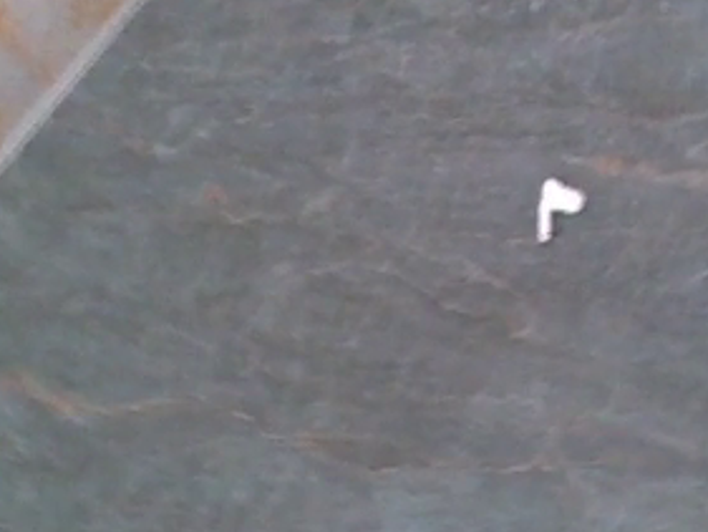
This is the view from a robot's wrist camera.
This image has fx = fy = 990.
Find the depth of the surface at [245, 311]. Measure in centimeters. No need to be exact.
56 cm.
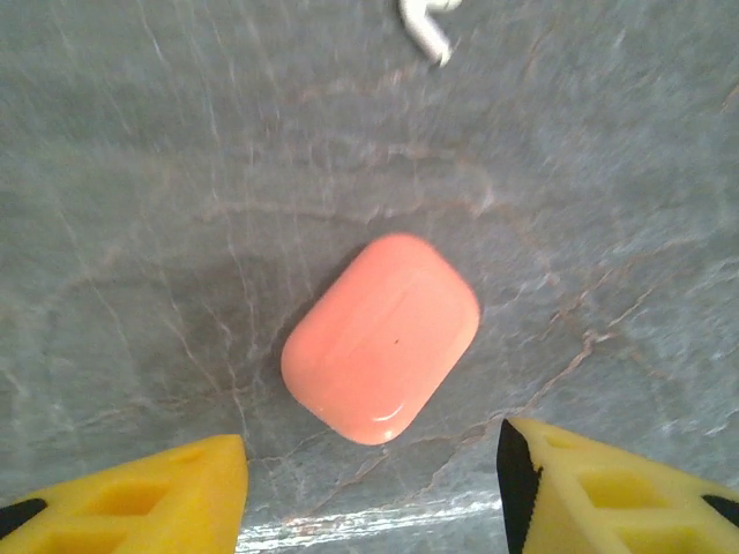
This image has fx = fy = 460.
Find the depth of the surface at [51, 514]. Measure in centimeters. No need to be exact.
6 cm.
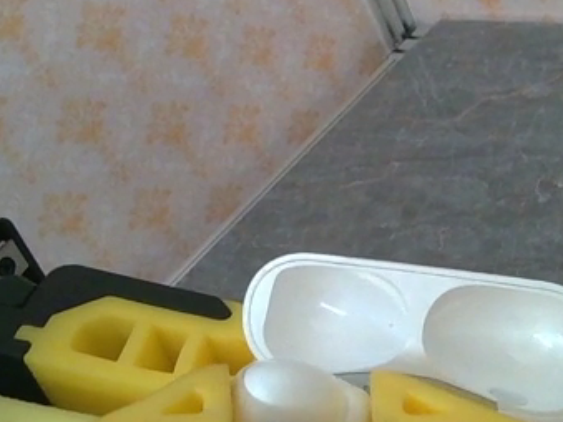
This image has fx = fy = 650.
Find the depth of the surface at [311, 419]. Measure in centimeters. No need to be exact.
8 cm.
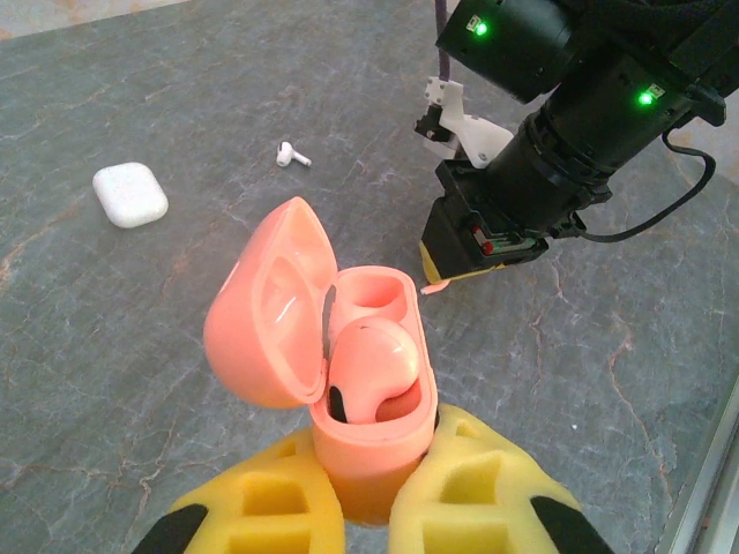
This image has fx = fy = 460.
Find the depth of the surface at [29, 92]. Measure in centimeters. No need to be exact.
42 cm.
